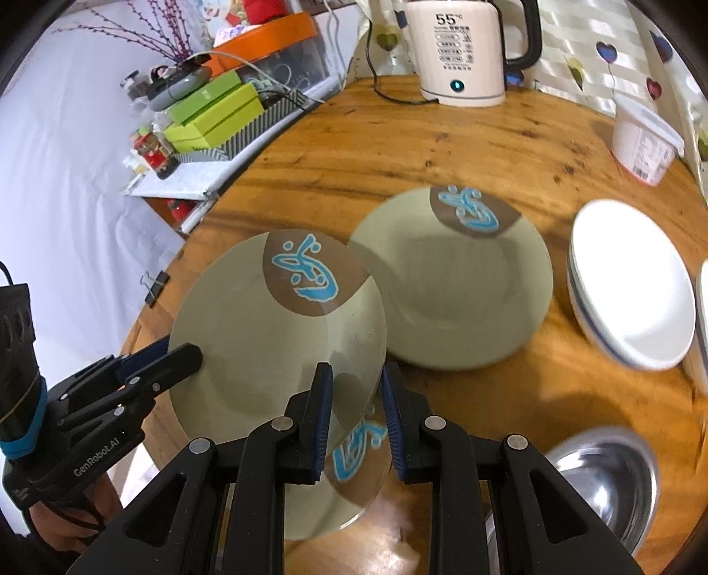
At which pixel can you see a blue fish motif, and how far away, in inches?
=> <322, 292>, 5.9 inches
